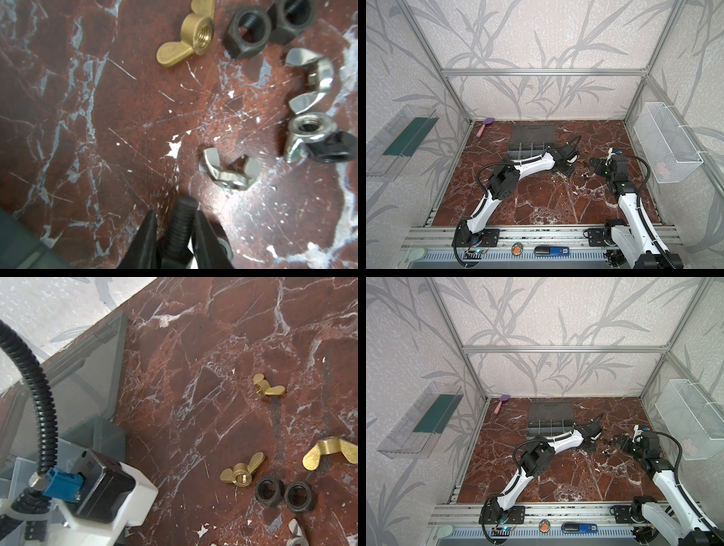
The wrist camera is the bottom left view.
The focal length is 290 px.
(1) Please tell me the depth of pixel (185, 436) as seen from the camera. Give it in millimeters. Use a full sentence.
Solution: The camera is separated from pixel (185, 436) by 339 millimeters.
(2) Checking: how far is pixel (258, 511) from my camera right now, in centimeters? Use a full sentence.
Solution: Pixel (258, 511) appears at a camera distance of 24.5 centimeters.
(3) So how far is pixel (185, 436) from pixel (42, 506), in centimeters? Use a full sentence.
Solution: A straight line from pixel (185, 436) to pixel (42, 506) would be 18.9 centimeters long.
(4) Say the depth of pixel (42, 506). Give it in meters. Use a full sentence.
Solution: Looking through the camera, pixel (42, 506) is about 0.169 meters away.
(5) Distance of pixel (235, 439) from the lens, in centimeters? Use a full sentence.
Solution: Pixel (235, 439) is at a depth of 29.0 centimeters.
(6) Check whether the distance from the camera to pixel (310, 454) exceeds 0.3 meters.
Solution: no
